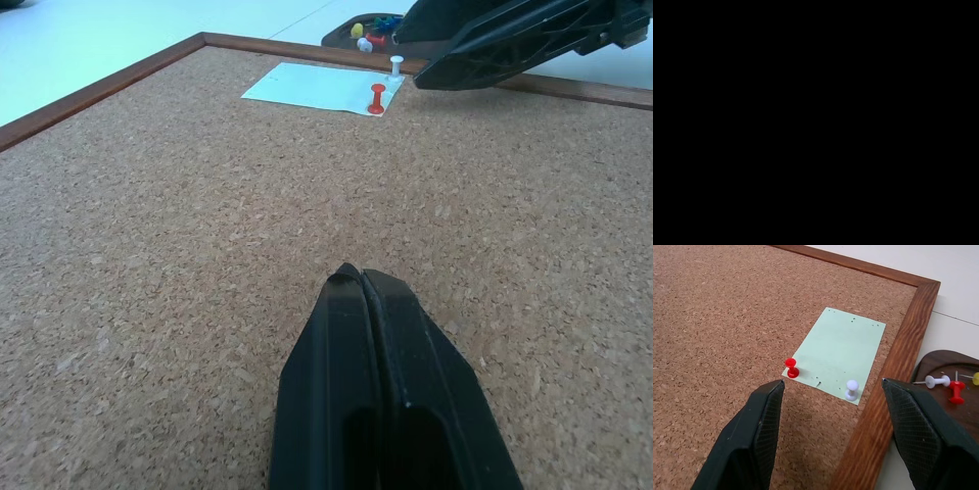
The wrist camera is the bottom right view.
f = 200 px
How far apart, point to point, are the tray at (942, 364) and the green note at (842, 351)? In millimeters, please. No need to be exact. -> 67 millimetres
Checking: how far is the green note at (842, 351) from my camera right now? In millimeters, please. No need to be exact. -> 138 millimetres
Checking: how far is the tray at (942, 364) from my camera right now? In millimeters, please. No need to be exact. -> 133 millimetres
What is the depth value of the surface at (777, 423)? In millimeters, please. No need to be exact. -> 96 millimetres
